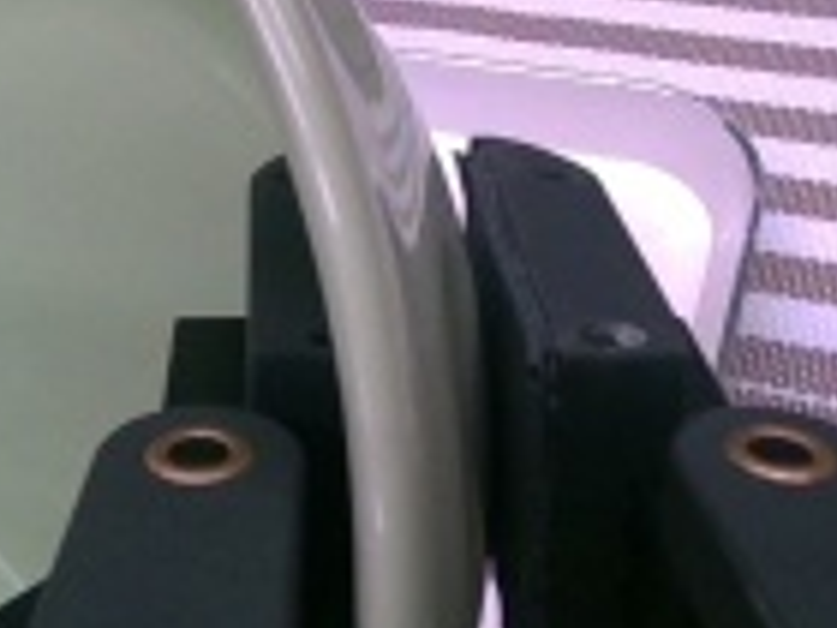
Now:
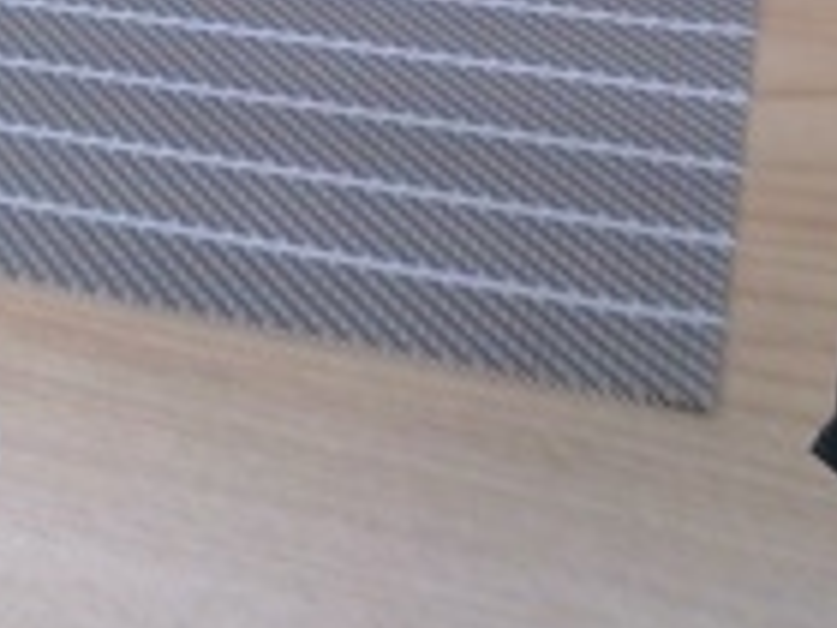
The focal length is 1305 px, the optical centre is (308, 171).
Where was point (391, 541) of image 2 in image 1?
out of view
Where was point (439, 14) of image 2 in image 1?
out of view
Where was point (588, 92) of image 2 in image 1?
out of view
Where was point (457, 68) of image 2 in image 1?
out of view
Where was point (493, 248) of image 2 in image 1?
out of view
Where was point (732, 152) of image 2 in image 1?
out of view
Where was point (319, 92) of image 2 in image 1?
out of view
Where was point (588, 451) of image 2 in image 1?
out of view
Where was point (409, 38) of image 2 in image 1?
out of view
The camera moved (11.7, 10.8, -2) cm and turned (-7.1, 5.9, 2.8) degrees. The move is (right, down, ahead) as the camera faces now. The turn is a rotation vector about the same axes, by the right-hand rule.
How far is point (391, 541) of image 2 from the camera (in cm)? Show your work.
Match in image 1: out of view, so can't triangulate
Estimated depth ≈ 15.2 cm
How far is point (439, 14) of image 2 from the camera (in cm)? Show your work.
Match in image 1: out of view, so can't triangulate
Estimated depth ≈ 20.3 cm
